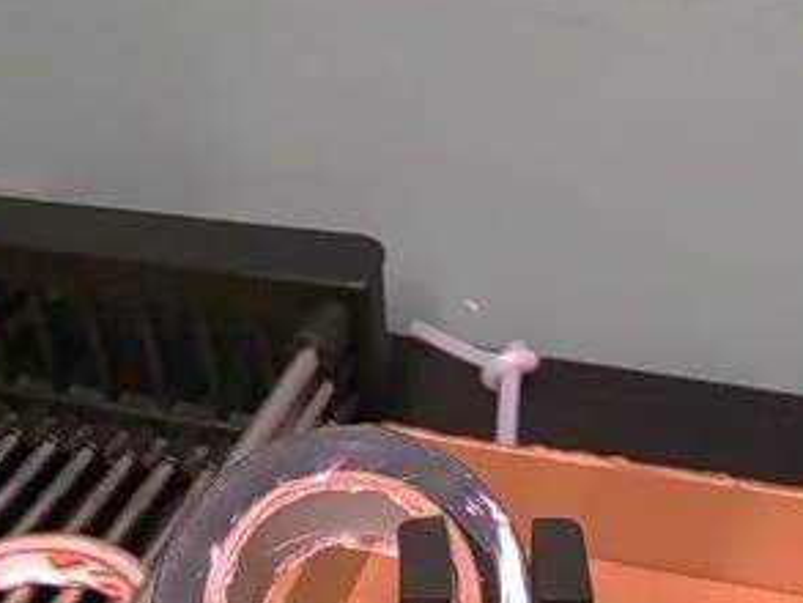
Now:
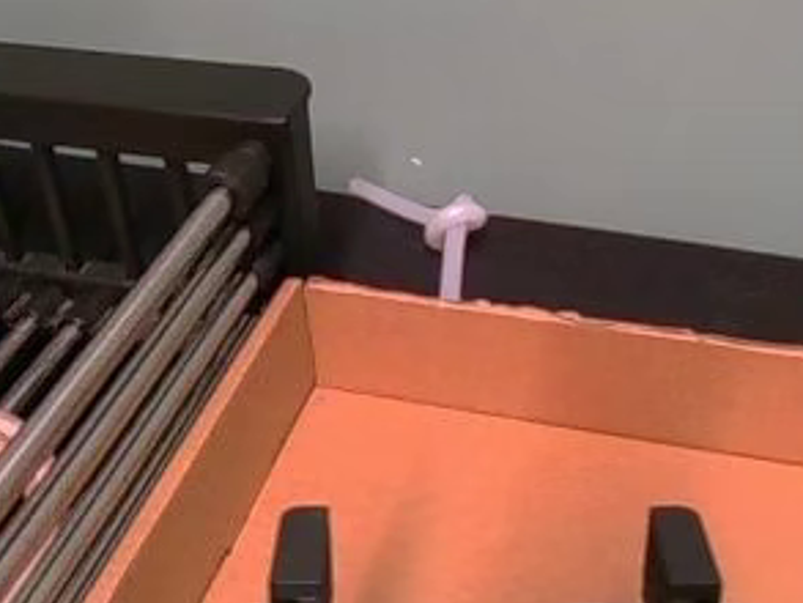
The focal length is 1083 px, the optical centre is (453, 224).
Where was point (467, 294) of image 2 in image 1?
[523, 436]
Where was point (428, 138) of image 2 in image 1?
[484, 285]
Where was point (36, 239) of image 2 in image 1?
[132, 380]
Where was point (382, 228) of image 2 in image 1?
[440, 367]
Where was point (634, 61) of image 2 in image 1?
[672, 220]
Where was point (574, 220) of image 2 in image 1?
[618, 361]
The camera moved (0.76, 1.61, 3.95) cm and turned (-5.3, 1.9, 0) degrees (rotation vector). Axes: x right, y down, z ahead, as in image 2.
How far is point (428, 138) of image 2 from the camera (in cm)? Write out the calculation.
Same point in image 1: (484, 285)
Lens distortion: small
With the camera's turn undone = (484, 285) rotated by (5.3, -1.9, 0) degrees = (448, 185)
Disparity in y = 185 - 138 = 47 px
Pixels from centre = 185 - 224 = -39 px
Depth = (focal length * move down - pixels from centre * move ahead) / disparity = (1083 * 1.61 - (-39) * 3.95) / 47 = (1743.63 - (-154.05)) / 47 = 1897.68 / 47 = 40.4 cm
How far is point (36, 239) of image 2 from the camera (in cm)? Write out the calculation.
Same point in image 1: (132, 380)
Lens distortion: small
With the camera's turn undone = (132, 380) rotated by (5.3, -1.9, 0) degrees = (96, 280)
Disparity in x = 96 - 36 = 60 px
Pixels from centre = 96 - 453 = -357 px
Depth = (focal length * move right - pixels from centre * move ahead) / disparity = (1083 * 0.76 - (-357) * 3.95) / 60 = (823.08 - (-1410.15)) / 60 = 2233.23 / 60 = 37.2 cm
